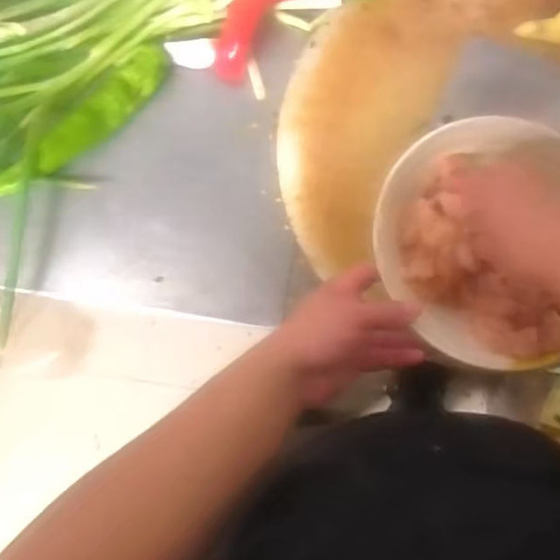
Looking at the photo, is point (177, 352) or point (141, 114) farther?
point (177, 352)

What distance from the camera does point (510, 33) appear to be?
57.4cm

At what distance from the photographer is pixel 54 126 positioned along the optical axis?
57.3 cm

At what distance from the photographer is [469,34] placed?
1.897ft

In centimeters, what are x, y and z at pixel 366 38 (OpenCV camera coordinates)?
(8.9, -24.9, 57.8)

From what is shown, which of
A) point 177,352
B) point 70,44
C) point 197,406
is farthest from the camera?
point 177,352

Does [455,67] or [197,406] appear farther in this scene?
[455,67]

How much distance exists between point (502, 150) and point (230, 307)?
300 mm

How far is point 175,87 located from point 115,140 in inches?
3.20

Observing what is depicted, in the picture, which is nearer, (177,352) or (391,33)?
(391,33)

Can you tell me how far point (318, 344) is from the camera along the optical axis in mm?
454

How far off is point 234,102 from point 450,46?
0.763ft

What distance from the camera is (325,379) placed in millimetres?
460

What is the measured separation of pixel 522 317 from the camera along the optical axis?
49.4 centimetres

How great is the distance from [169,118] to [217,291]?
0.182 meters

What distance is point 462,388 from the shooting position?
134.4 cm

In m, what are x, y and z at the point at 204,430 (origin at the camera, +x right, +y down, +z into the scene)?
(-0.047, 0.094, 0.415)

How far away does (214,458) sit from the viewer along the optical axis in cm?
41.2

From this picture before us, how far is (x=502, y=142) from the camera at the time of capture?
0.507 meters

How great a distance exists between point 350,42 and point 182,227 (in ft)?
0.832

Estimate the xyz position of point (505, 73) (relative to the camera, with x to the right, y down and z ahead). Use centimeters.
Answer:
(23.7, -21.7, 58.5)

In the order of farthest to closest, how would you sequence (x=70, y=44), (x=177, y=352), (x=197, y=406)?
1. (x=177, y=352)
2. (x=70, y=44)
3. (x=197, y=406)

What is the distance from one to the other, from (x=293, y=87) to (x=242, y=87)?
65mm
